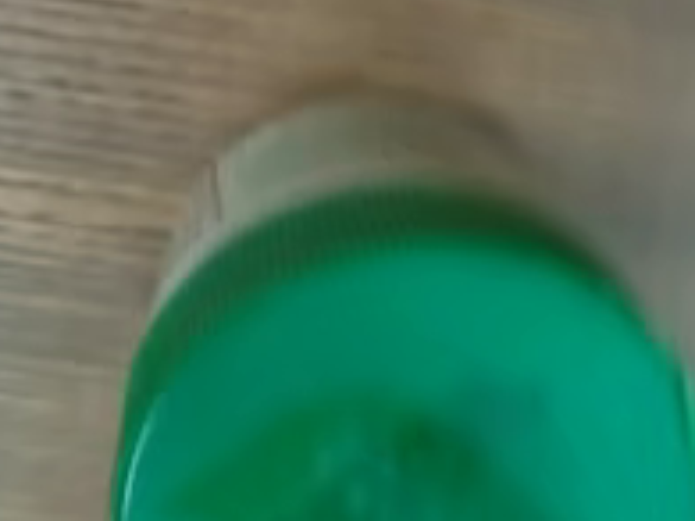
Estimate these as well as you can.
- the point at (212, 76) z-depth: 19.0 centimetres
- the point at (80, 490) observed depth: 21.0 centimetres
- estimated depth of the point at (629, 12): 19.1 centimetres
- range to the point at (689, 312): 20.7 centimetres
- the point at (1, 126) distance from lens: 19.0 centimetres
- d(the point at (1, 126), the point at (140, 87)): 2.3 centimetres
